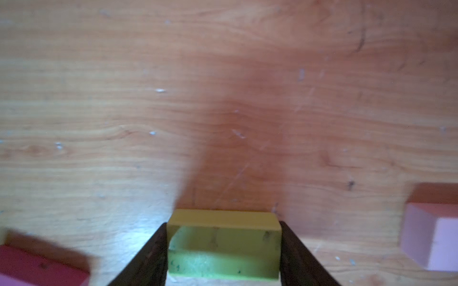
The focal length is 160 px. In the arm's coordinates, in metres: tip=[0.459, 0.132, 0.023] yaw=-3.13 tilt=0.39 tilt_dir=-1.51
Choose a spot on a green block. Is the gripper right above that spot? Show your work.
Green block: pixel (223, 250)
Going straight down, the gripper lands at: (225, 232)
Offset right in the image ≈ -0.001 m
Offset up in the image ≈ 0.000 m
Image right, in the arm's axes = (cos(yaw), sin(yaw)) = (cos(-3.13), sin(-3.13)) = (-1.000, -0.012)
Image up, in the arm's axes = (-sin(yaw), cos(yaw)) = (0.012, -1.000)
Move = offset right × image right + offset up × image up = -0.001 × (-1.000, -0.012) + 0.000 × (0.012, -1.000) = (0.001, 0.000) m
New position = tip + move = (0.459, 0.132) + (0.001, 0.000) = (0.460, 0.132) m
Distance to move = √(0.001² + 0.000²) = 0.001 m
Lined up (within 0.02 m)? 0.001 < 0.02, so yes
